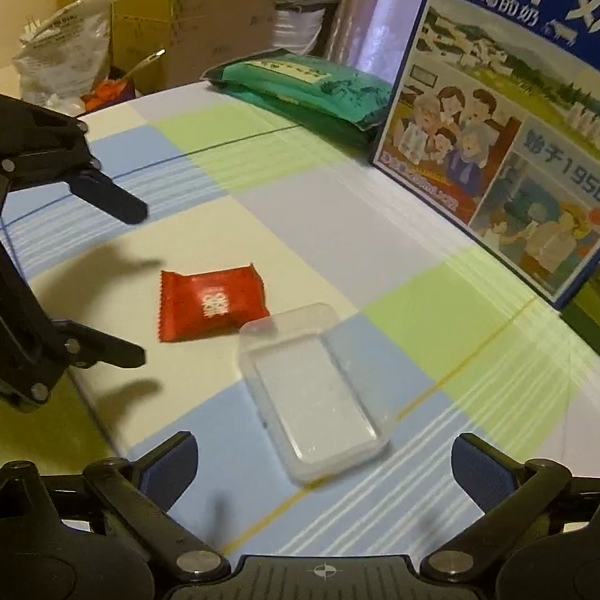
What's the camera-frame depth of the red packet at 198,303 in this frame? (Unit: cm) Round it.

24cm

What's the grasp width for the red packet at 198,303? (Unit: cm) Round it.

3cm

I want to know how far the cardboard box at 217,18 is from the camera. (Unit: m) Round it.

0.87m

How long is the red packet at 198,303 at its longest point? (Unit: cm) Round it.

6cm

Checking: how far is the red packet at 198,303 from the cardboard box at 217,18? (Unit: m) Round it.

1.03m

